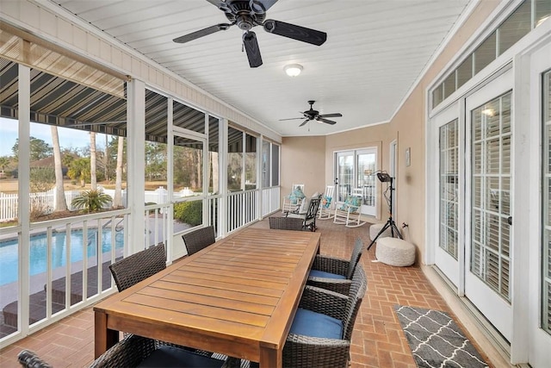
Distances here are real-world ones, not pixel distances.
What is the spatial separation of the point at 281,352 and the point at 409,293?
2506 millimetres

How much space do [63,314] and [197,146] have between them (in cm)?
283

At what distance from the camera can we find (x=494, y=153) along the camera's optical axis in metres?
2.04

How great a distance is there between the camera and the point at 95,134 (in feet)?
8.91

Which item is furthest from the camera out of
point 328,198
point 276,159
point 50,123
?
point 276,159

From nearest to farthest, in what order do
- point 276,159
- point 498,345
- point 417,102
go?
point 498,345 → point 417,102 → point 276,159

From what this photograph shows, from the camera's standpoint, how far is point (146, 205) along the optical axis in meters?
3.29

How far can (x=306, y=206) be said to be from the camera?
570 centimetres

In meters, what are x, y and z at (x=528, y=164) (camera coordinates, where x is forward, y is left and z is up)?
(1.61, -1.62, 0.13)

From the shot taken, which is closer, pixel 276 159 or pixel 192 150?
pixel 192 150

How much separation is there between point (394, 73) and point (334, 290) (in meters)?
3.25

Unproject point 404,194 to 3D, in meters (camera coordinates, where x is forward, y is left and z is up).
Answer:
(4.73, -2.43, -0.19)

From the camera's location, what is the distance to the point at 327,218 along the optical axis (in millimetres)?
7785

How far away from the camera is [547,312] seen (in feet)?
4.97

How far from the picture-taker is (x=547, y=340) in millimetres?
1475

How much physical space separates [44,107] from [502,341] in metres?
4.15

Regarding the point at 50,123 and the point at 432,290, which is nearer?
the point at 50,123

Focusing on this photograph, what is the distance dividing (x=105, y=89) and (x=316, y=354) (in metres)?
3.18

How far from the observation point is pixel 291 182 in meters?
9.19

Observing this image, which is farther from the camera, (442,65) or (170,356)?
(442,65)

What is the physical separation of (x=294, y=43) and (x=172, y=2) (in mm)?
1269

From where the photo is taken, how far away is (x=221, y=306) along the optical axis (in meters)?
1.22

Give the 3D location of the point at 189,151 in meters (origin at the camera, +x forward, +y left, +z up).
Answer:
(4.20, 1.43, 0.55)
